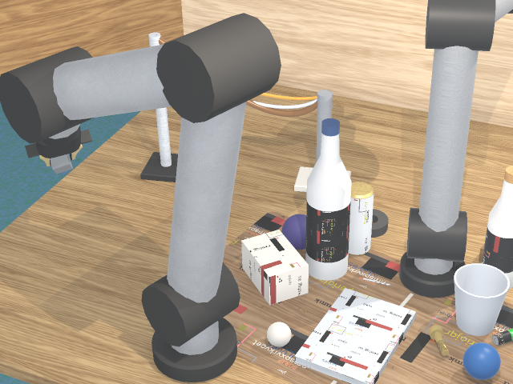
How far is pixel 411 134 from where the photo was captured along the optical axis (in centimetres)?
201.2

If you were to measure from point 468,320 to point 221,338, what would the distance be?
40.2 cm

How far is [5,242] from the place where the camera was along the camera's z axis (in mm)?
1699

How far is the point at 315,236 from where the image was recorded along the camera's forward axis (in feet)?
5.050

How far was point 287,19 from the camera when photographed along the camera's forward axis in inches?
83.78

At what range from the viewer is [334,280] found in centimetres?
158.3

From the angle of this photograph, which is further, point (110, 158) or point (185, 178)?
point (110, 158)

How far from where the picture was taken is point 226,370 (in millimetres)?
1402

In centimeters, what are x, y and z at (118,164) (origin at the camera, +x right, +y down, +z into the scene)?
(-30.1, -6.0, 193.1)

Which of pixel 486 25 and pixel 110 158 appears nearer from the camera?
pixel 486 25

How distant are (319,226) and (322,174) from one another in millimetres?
101

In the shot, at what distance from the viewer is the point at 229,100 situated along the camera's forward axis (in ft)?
3.440

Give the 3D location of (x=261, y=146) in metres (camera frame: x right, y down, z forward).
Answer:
(0.012, -0.103, 1.984)

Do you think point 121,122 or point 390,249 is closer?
point 390,249

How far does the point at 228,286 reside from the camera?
4.445ft

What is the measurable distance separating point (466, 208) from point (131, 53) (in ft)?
2.896

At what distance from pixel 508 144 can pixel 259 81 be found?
1055 mm
